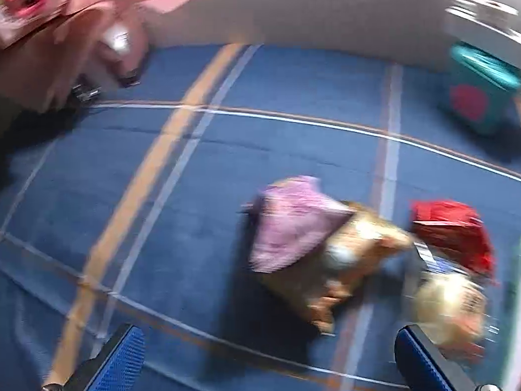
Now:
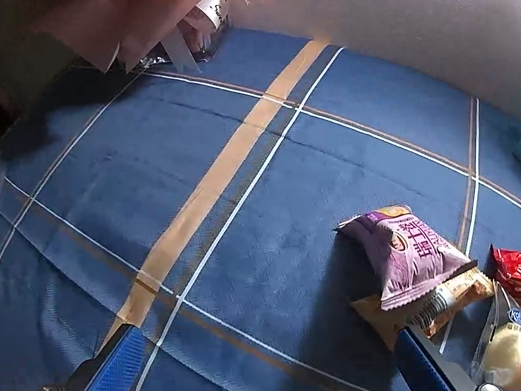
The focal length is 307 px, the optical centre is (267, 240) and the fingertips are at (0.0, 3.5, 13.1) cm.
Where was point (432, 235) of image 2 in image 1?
[315, 196]
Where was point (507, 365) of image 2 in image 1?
[434, 320]
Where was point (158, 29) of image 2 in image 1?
[75, 68]
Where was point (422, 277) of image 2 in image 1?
[304, 237]
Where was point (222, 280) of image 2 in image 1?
[146, 273]
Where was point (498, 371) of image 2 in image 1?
[425, 326]
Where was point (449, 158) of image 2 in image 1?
[363, 124]
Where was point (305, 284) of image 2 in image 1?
[217, 266]
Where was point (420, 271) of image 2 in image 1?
[301, 231]
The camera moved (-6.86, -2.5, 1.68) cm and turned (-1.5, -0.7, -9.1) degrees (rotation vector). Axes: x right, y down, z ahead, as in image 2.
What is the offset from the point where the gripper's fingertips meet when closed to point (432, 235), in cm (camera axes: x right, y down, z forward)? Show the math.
In image 1: (315, 196)
Lens distortion: too large to triangulate
Depth ≈ 17.1 cm
Right of the camera ≈ 10.3 cm
Down from the camera ≈ -0.3 cm
From the fingertips = (right, down, depth) - fingertips = (10.3, -0.3, 17.1) - (0.0, 3.5, 13.1) = (10.3, -3.8, 4.0) cm
Between the fingers? no
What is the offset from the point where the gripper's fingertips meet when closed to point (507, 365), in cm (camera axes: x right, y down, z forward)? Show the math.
In image 1: (434, 320)
Lens distortion: too large to triangulate
Depth ≈ 15.2 cm
Right of the camera ≈ 16.8 cm
Down from the camera ≈ 8.8 cm
From the fingertips = (right, down, depth) - fingertips = (16.8, 8.8, 15.2) - (0.0, 3.5, 13.1) = (16.8, 5.3, 2.1) cm
Between the fingers? no
